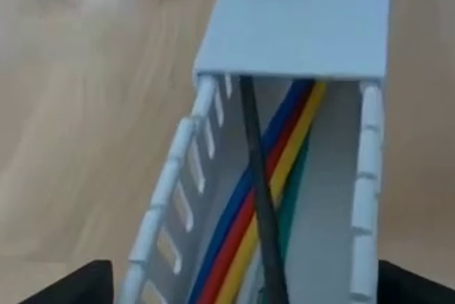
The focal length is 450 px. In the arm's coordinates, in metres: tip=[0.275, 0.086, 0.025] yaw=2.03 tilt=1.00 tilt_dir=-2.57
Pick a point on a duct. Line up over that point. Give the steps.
Duct: pixel (297, 17)
Going straight down, the gripper lands at: (248, 293)
Offset right in the picture ≈ 0.021 m
Offset up in the picture ≈ 0.067 m
Picture right, in the arm's axes = (cos(yaw), sin(yaw)) = (cos(2.03), sin(2.03)) = (-0.443, 0.896)
Picture up, in the arm's axes = (-sin(yaw), cos(yaw)) = (-0.896, -0.443)
Move = offset right × picture right + offset up × picture up = 0.021 × (-0.443, 0.896) + 0.067 × (-0.896, -0.443) = (-0.069, -0.011) m
Goal = tip + move = (0.275, 0.086) + (-0.069, -0.011) = (0.206, 0.075) m
Distance to move = √((-0.069)² + (-0.011)²) = 0.070 m
Already lined up (within 0.02 m)? 0.070 ≥ 0.02, so no
